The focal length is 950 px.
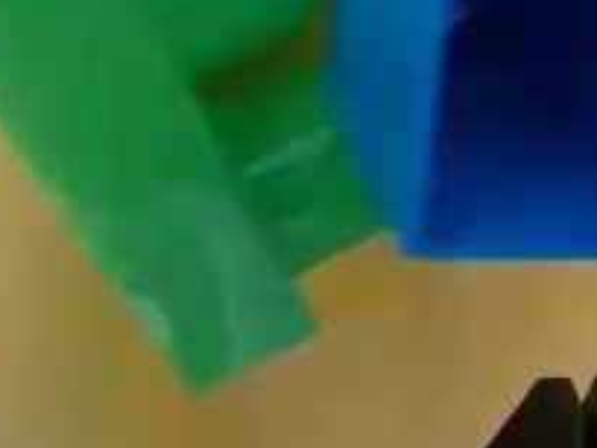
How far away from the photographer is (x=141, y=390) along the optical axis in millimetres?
167

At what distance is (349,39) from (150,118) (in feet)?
0.085

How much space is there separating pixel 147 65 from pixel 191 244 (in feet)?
0.081

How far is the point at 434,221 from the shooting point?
0.321 ft

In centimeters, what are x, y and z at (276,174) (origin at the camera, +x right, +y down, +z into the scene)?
(-0.2, -0.7, 12.9)

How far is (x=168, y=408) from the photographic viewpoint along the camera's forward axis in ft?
0.555

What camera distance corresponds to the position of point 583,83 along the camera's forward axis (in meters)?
0.111

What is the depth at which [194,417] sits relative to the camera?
0.172 meters

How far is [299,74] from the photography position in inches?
5.18

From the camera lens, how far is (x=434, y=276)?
0.166 m

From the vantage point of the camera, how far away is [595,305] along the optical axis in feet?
0.583

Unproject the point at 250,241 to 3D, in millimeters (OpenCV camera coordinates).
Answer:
(-6, 2, 129)

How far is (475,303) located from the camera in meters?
0.171

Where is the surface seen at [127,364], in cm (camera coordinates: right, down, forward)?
(-2.7, 2.3, 16.4)
